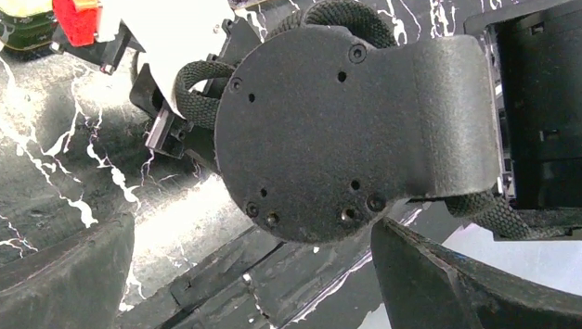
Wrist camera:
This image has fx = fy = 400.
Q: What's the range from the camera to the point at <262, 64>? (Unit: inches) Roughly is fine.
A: around 4 in
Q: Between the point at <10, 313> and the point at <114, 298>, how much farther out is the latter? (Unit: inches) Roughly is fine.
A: around 2 in
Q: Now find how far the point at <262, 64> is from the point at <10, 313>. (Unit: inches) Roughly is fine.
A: around 3 in
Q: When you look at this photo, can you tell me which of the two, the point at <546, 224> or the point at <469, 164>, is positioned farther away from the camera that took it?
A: the point at <546, 224>
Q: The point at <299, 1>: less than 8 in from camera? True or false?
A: false
